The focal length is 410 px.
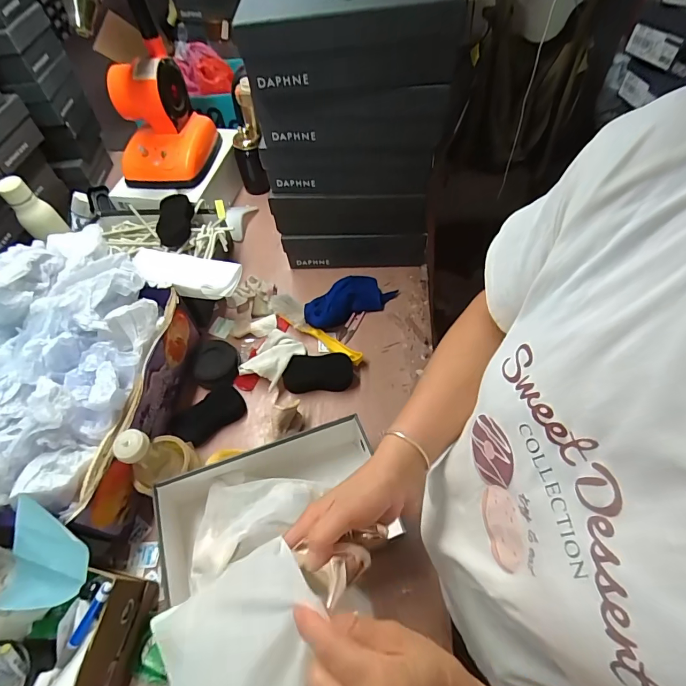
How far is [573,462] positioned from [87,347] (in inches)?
25.79

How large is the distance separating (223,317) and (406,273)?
0.40 metres

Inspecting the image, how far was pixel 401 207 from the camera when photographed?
30.64 inches

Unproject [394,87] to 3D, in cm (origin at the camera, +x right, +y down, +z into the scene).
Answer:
(7.4, -37.2, 59.7)

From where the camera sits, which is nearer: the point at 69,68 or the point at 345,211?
the point at 345,211

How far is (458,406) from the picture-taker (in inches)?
15.80

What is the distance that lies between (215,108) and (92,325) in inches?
29.86

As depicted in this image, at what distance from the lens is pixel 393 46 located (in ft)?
1.77

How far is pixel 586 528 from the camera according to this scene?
0.774ft

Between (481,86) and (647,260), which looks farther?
(481,86)

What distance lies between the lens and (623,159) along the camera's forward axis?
0.762ft

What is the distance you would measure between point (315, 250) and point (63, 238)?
45.8 cm

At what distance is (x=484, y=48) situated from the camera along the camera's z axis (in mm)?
958

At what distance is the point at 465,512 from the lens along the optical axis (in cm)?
37.0

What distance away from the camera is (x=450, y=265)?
133.4 centimetres

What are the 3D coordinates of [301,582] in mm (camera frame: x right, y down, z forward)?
(-29, 167, 286)

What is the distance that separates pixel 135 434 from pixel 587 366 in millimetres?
510

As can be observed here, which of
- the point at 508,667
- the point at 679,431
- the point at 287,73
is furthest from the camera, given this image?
the point at 287,73

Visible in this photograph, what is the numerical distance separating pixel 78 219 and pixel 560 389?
1107 mm

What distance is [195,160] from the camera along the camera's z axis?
93.8cm

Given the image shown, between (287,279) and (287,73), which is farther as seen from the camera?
(287,279)

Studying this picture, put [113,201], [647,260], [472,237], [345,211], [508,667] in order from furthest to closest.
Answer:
[472,237] > [113,201] > [345,211] > [508,667] > [647,260]

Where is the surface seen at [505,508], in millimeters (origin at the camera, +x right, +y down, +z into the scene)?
(118, 121, 299)
